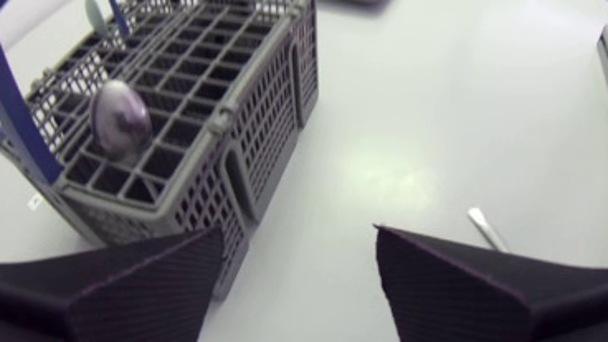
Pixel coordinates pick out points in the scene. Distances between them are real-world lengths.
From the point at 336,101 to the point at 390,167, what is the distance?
0.09 m

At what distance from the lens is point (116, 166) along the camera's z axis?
0.15m

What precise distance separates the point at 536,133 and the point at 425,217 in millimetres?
154

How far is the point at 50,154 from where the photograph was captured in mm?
144

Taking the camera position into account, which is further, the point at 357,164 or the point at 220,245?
the point at 357,164

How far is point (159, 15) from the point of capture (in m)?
0.23

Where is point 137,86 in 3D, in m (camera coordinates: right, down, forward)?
(-0.090, -0.044, 0.185)

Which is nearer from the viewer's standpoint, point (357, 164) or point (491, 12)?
point (357, 164)

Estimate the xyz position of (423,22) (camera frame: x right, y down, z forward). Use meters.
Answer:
(0.150, -0.182, 0.422)

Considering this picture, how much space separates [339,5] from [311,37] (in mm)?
206

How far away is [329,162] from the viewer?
0.30 meters

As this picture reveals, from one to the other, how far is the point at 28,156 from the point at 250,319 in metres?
0.16

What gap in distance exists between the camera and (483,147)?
301 mm

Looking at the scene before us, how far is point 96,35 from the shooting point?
0.740ft

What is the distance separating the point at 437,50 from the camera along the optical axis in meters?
0.39

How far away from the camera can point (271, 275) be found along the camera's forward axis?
0.25 m

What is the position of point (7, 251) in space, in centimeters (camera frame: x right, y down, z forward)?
(-26.6, 8.1, 25.5)

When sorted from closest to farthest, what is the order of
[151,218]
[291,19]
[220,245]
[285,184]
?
[220,245] < [151,218] < [291,19] < [285,184]

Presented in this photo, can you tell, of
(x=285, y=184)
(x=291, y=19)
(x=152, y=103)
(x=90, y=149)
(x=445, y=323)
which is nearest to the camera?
(x=445, y=323)

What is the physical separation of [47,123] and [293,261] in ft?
0.59

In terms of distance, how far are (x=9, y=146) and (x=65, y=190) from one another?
6.2 centimetres

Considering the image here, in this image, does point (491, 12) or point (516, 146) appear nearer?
point (516, 146)

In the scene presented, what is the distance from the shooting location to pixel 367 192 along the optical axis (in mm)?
282
